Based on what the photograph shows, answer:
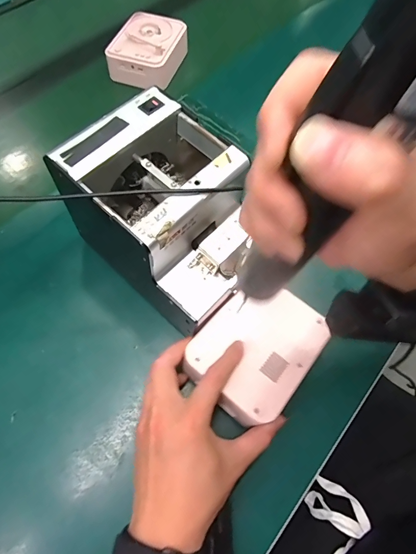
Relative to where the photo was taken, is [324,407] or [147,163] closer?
[147,163]

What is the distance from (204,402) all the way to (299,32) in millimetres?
1307

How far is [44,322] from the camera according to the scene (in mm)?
377

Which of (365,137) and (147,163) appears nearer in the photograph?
(365,137)

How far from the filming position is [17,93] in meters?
0.796

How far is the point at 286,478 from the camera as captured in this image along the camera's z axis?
0.357m

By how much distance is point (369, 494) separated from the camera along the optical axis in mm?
422

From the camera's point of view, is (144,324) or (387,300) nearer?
(387,300)

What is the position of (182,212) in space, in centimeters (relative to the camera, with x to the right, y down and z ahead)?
(-2.0, -5.1, 27.3)

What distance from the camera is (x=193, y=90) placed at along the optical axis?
1331 millimetres

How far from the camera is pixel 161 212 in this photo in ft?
0.888

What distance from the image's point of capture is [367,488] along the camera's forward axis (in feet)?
1.398

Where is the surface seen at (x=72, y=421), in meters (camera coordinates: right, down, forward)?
(-0.134, 0.143, 0.343)

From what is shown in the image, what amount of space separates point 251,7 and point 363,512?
1350 mm

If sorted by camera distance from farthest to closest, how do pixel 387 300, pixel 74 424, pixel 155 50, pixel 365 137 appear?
1. pixel 155 50
2. pixel 74 424
3. pixel 387 300
4. pixel 365 137

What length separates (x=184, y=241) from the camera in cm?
33.5

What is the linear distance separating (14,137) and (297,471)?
0.894m

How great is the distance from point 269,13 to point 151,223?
1.202m

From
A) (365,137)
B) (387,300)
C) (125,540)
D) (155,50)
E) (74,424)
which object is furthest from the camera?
(155,50)

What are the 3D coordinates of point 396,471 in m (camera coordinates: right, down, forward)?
(0.230, 0.237, 0.426)

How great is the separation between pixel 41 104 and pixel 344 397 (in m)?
0.906

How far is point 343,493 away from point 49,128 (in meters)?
0.954

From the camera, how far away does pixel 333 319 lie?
249 mm
